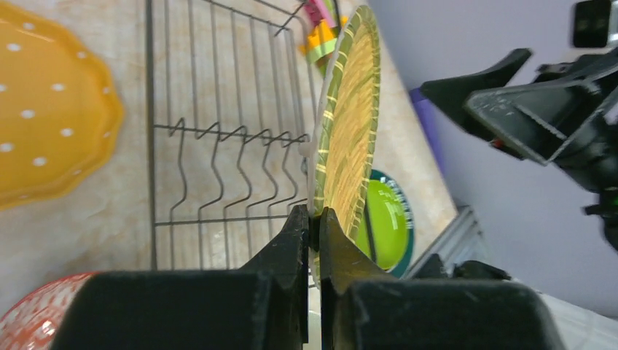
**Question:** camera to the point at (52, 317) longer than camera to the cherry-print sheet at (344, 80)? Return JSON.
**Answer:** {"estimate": null}

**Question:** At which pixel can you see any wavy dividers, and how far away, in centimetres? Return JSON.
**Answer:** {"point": [219, 133], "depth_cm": 42}

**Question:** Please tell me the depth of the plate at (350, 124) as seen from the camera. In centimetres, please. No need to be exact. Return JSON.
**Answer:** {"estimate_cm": 20}

